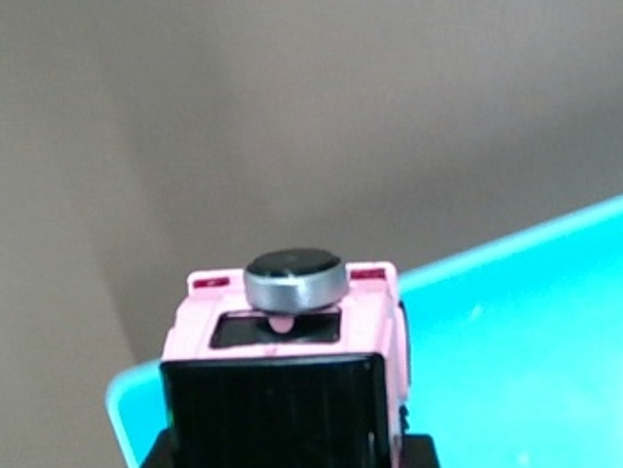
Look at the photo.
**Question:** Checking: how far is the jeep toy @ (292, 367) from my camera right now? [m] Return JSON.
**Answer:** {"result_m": 0.128}

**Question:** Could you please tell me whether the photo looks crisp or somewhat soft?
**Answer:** The photo looks somewhat soft and grainy, with little fine detail.

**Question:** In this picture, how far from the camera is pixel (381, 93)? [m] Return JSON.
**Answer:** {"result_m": 0.384}

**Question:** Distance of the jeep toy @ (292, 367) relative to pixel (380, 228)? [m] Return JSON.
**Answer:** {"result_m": 0.263}

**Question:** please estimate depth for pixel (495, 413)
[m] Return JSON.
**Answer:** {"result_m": 0.376}

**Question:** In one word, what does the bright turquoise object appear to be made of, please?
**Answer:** Plastic

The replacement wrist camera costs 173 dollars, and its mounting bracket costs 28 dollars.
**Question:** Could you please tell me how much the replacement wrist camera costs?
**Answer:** The replacement wrist camera costs 173 dollars.

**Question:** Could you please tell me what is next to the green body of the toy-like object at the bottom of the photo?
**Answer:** The body is actually pink rather than green, and a turquoise surface is next to it.

